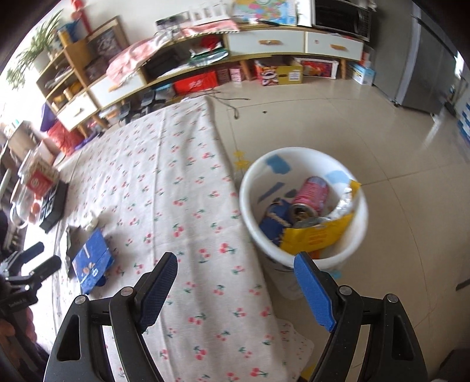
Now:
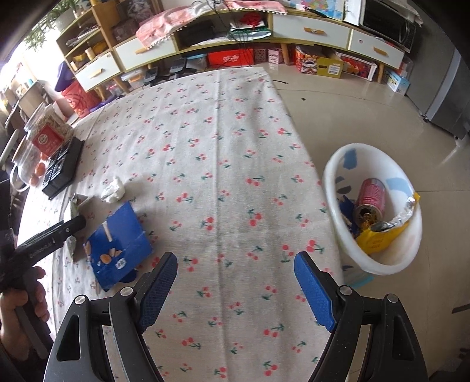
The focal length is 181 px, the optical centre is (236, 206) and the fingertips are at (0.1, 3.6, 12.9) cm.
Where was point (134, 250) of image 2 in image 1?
[103, 262]
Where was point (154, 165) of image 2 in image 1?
[116, 199]
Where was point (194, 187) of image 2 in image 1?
[140, 213]
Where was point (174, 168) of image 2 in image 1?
[128, 200]
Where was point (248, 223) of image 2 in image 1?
[173, 235]
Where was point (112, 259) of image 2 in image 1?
[90, 270]
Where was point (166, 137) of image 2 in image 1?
[124, 175]
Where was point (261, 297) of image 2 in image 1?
[184, 291]
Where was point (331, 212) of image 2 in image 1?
[244, 217]
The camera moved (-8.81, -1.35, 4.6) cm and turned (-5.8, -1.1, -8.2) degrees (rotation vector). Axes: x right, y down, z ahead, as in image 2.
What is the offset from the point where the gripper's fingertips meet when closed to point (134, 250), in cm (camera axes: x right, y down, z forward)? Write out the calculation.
Same point in image 1: (103, 262)
Lens distortion: too large to triangulate
Depth ≈ 15.6 cm
Right of the camera ≈ -10.0 cm
Down from the camera ≈ 4.4 cm
Offset = (right, down, depth) - fingertips = (-10.0, 4.4, 15.6) - (0.1, 3.6, 12.9) = (-10.1, 0.8, 2.7) cm
Between the fingers? no
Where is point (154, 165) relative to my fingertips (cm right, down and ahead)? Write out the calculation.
Same point in image 1: (116, 199)
Lens distortion: too large to triangulate
Depth ≈ 21.6 cm
Right of the camera ≈ -10.7 cm
Down from the camera ≈ -5.4 cm
Offset = (right, down, depth) - fingertips = (-10.7, -5.4, 21.6) - (0.1, 3.6, 12.9) = (-10.8, -9.0, 8.7) cm
Between the fingers? no
